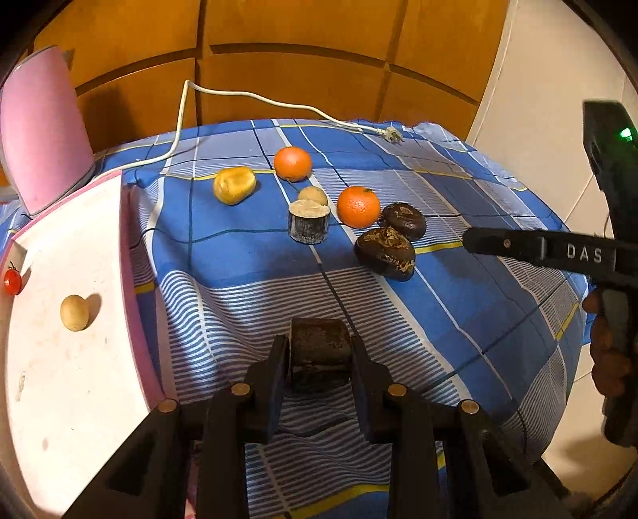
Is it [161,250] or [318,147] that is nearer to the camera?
[161,250]

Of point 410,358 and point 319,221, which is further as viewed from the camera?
point 319,221

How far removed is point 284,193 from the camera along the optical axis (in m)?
0.238

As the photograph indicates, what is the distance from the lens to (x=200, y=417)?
0.213 ft

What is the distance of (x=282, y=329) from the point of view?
0.457ft

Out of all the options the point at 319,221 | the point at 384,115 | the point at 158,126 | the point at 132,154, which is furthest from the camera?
the point at 384,115

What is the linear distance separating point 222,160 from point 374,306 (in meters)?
0.251

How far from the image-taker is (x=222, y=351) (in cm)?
11.3

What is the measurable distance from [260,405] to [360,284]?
0.387 feet

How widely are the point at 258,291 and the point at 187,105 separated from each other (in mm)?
412

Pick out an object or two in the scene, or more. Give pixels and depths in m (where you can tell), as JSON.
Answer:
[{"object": "pink kettle", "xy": [38, 135]}, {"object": "small tan ball", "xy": [313, 196], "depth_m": 0.208}, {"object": "white tray", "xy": [80, 359]}, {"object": "cherry tomato", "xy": [12, 281]}, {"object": "yellow fruit", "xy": [233, 185], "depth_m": 0.197}, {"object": "small tan fruit", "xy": [74, 312]}]

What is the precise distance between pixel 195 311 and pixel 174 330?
0.024 m

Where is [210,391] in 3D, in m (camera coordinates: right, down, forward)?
(-0.054, 0.057, 0.107)

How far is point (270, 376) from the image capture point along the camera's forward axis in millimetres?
86

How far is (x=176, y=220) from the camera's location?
18.2 cm

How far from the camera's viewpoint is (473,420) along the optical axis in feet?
0.182

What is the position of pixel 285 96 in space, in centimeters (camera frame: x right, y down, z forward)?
(-6.2, -35.3, 37.7)

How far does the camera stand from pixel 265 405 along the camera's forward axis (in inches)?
2.86
